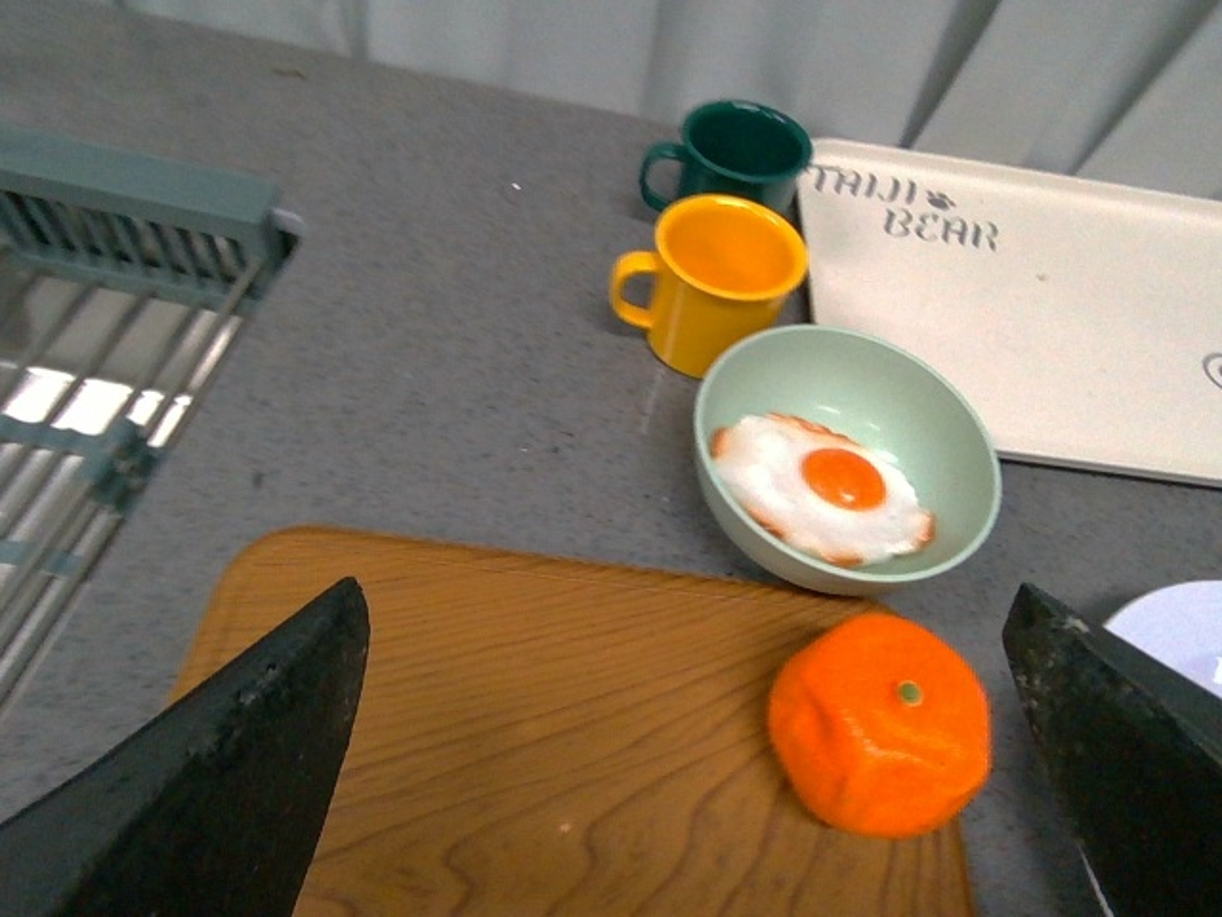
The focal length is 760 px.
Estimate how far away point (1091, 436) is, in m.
0.429
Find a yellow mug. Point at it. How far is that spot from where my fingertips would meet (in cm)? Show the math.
Where the fingertips would meet: at (686, 608), depth ~ 10.2 cm
Yellow mug: at (728, 262), depth ~ 41.0 cm
Ahead = object depth - fingertip depth = 41.0 - 10.2 = 30.8 cm
Right of the fingertips ~ 5.4 cm
Down from the fingertips ~ -13.0 cm
Straight-line distance = sqrt(ahead**2 + right**2 + down**2) = sqrt(30.8**2 + 5.4**2 + (-13.0)**2) = 33.9 cm
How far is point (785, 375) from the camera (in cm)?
37.2
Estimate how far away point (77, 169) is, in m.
0.450
